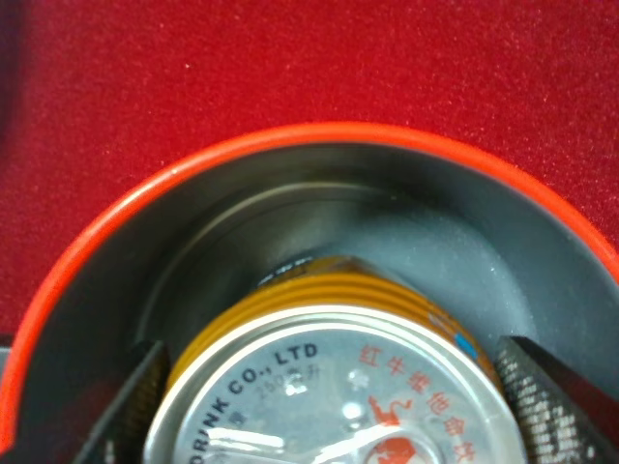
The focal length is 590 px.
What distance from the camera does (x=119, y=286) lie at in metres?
0.16

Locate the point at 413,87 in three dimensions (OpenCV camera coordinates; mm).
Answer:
(33, -47, 192)

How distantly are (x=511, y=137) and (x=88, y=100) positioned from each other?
0.14 m

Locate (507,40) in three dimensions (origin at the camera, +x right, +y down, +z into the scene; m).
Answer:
(0.063, -0.062, 0.191)

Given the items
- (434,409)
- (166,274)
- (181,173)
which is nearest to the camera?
(434,409)

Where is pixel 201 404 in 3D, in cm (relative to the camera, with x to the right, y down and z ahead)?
(-1.8, 2.9, 9.9)

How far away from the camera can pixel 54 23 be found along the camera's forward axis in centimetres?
19.0

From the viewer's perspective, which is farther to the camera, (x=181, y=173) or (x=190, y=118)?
(x=190, y=118)

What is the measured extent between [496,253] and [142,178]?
0.12 metres

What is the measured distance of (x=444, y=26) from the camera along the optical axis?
0.627ft

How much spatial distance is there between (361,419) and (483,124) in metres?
0.12

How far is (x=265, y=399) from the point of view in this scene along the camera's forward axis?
9.9cm

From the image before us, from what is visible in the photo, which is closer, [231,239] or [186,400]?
[186,400]

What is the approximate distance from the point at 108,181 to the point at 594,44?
0.16 metres

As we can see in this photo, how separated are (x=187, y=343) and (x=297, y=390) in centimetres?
10.1

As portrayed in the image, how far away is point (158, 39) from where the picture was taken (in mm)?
190

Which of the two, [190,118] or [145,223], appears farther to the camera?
[190,118]

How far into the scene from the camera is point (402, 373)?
9.8 cm

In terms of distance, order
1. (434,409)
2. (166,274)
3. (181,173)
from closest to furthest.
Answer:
(434,409) → (181,173) → (166,274)

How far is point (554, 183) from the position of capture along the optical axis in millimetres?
194

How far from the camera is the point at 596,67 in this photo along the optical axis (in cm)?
19.2

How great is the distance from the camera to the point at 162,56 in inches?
7.51

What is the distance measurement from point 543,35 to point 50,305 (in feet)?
0.54
